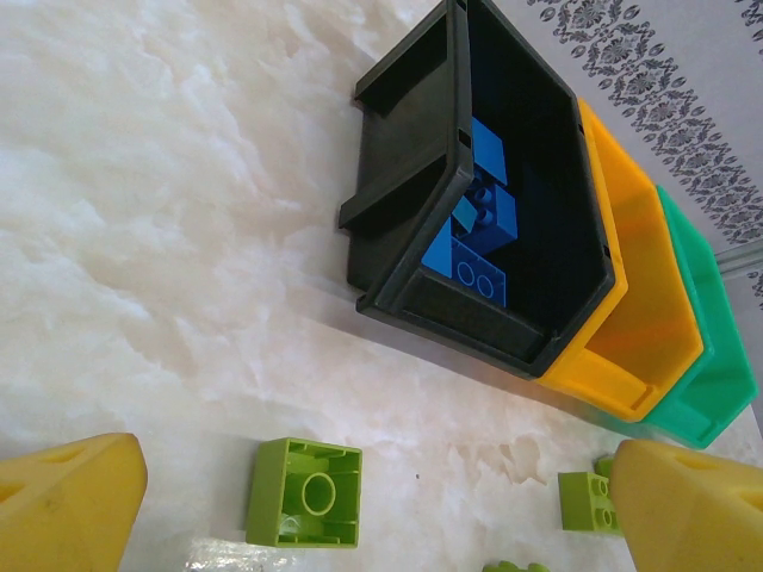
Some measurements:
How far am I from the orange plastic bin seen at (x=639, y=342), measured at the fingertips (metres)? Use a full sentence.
The distance separating the orange plastic bin seen at (x=639, y=342) from the fingertips is 0.294 m.
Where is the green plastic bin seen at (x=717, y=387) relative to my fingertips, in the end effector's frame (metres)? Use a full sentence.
In the tool frame, the offset from the fingertips to the green plastic bin seen at (x=717, y=387) is 0.280 m right, 0.168 m down and 0.240 m forward.
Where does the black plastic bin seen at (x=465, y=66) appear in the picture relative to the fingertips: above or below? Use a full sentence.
The black plastic bin seen at (x=465, y=66) appears above the fingertips in the picture.
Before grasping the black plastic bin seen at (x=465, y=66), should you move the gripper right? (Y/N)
Y
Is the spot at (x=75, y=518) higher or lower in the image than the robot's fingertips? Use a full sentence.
The spot at (x=75, y=518) is lower in the image.
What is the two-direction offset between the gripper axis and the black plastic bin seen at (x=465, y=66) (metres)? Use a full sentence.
To line the gripper up with the black plastic bin seen at (x=465, y=66) in its own frame, it should move 0.037 m right and 0.070 m up.
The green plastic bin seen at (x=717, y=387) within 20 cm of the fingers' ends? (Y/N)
N
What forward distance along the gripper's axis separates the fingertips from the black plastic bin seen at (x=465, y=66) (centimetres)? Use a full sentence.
The along-axis distance from the fingertips to the black plastic bin seen at (x=465, y=66) works out to 15.2 cm.
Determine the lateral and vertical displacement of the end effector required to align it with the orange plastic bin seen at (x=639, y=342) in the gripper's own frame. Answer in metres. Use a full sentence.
The alignment correction needed for the orange plastic bin seen at (x=639, y=342) in gripper coordinates is 0.182 m right and 0.103 m down.
